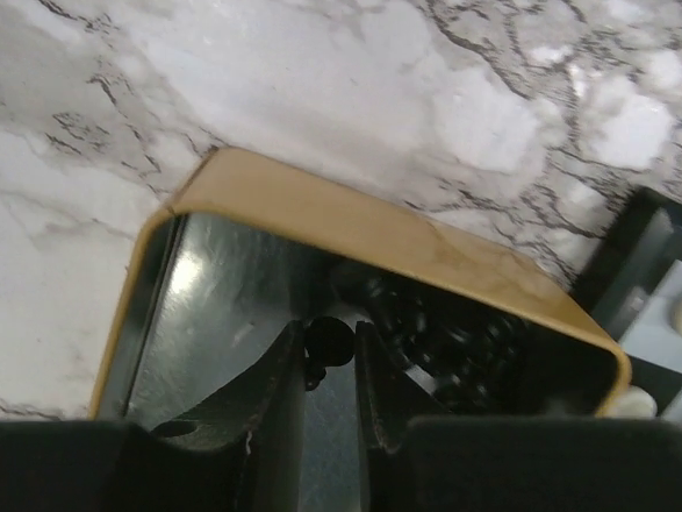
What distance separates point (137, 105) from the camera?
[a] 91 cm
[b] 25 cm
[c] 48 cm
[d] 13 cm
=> [d]
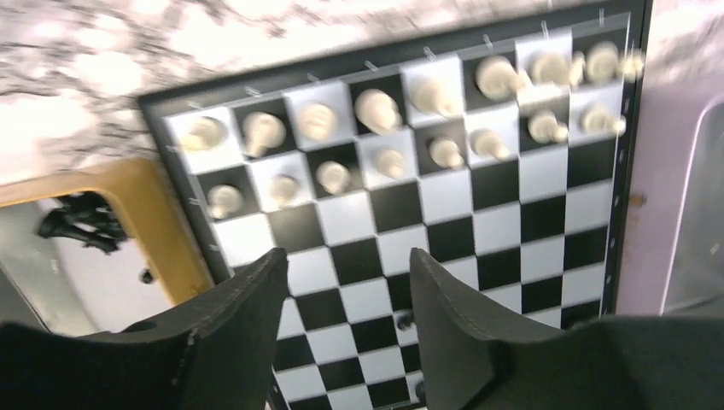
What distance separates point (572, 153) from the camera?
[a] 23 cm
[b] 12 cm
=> [a]
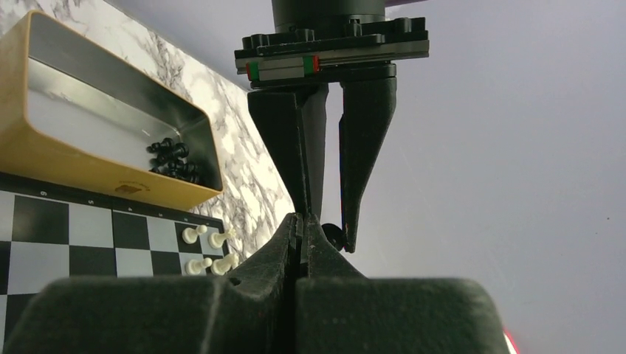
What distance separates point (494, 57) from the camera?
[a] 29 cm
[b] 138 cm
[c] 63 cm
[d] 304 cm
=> [c]
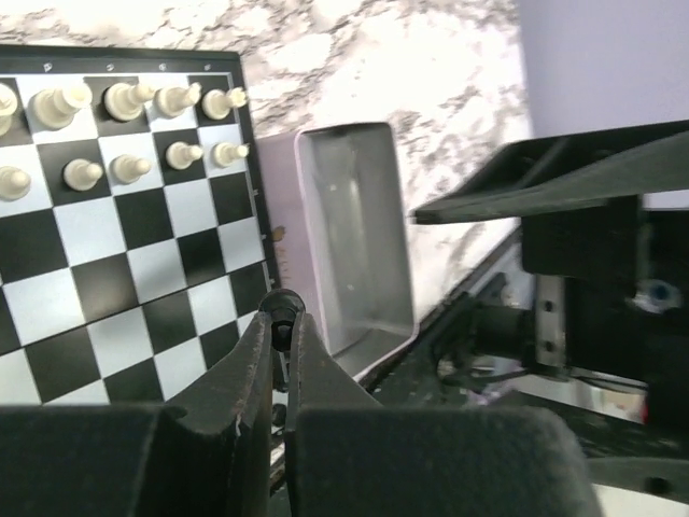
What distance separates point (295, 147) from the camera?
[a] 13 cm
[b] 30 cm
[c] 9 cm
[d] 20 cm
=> [b]
